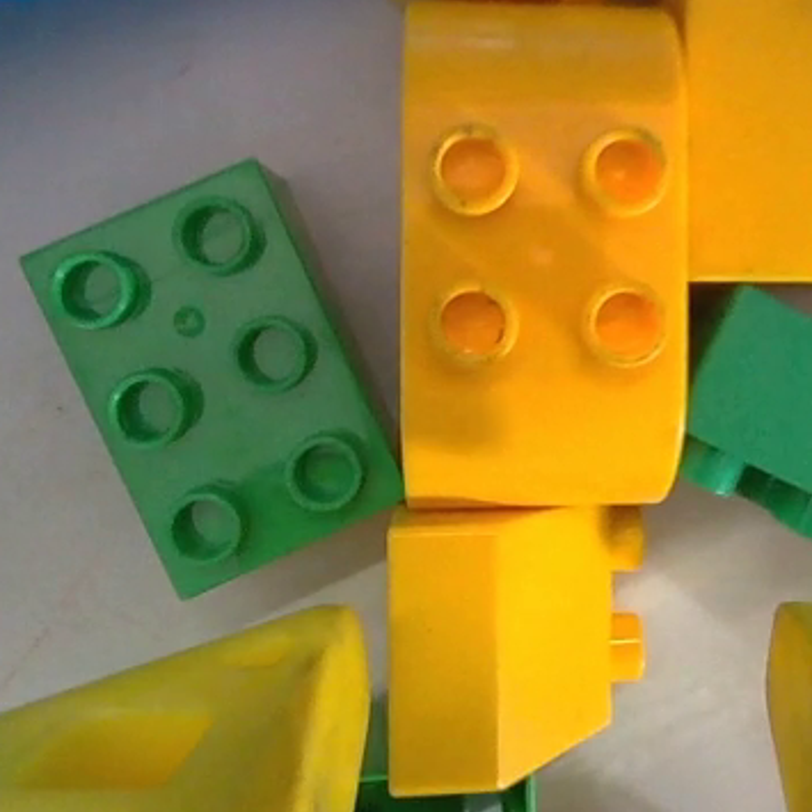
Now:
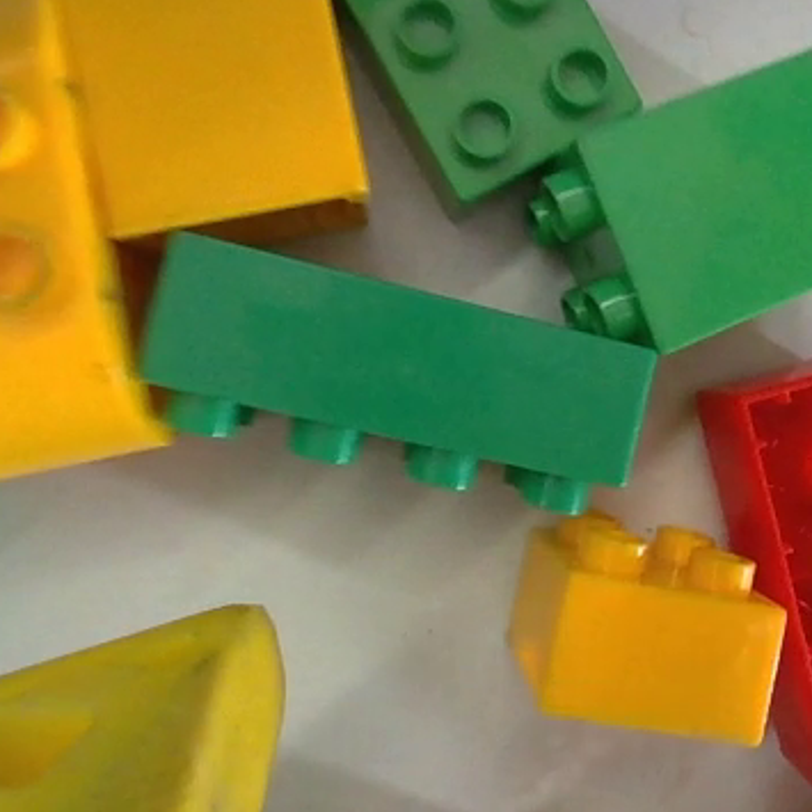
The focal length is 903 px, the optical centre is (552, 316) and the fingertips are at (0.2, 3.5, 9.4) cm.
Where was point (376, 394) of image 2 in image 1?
out of view
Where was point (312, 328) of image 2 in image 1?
out of view
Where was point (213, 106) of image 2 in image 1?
[811, 168]
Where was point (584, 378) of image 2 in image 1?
out of view
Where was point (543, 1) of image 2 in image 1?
out of view
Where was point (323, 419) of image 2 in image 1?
out of view
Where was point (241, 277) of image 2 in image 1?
[796, 347]
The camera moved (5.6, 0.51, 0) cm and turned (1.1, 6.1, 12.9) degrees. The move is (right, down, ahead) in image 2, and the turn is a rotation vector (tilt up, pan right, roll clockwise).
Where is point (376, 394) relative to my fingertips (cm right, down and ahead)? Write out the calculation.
Same point in image 1: out of view, so can't triangulate
Estimated depth: about 11.3 cm
Right of the camera = (x - centre x) * depth / focal length = (376 - 552) * 11.3 / 903 = -2.2 cm
Down from the camera = (y - centre y) * depth / focal length = (394 - 316) * 11.3 / 903 = 1.0 cm
From the fingertips = (right, down, depth) - fingertips = (-2.2, 1.0, 11.3) - (0.2, 3.5, 9.4) = (-2.4, -2.5, 1.9) cm
Between the fingers? no
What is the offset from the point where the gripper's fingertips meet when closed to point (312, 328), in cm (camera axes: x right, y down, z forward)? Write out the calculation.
Same point in image 1: out of view, so can't triangulate
Estimated depth: about 11.1 cm
Right of the camera = (x - centre x) * depth / focal length = (312 - 552) * 11.1 / 903 = -3.0 cm
Down from the camera = (y - centre y) * depth / focal length = (328 - 316) * 11.1 / 903 = 0.1 cm
From the fingertips = (right, down, depth) - fingertips = (-3.0, 0.1, 11.1) - (0.2, 3.5, 9.4) = (-3.2, -3.4, 1.7) cm
Between the fingers? no
